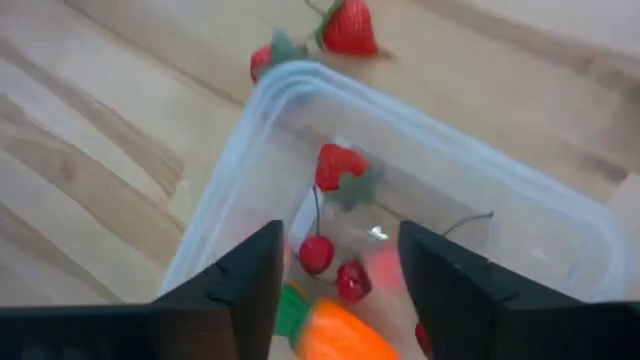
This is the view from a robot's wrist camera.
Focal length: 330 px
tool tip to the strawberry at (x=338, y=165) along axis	8 cm
